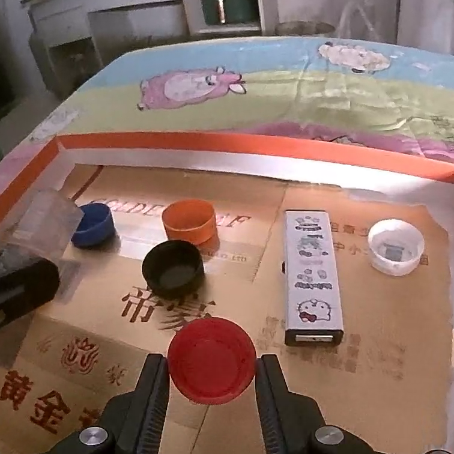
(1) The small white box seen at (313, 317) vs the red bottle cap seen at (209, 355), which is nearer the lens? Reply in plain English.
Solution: In the depth comparison of the small white box seen at (313, 317) and the red bottle cap seen at (209, 355), the closer one is the red bottle cap.
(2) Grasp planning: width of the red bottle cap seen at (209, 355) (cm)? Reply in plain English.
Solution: A gripper closing on the red bottle cap seen at (209, 355) needs an opening of about 3.0 cm.
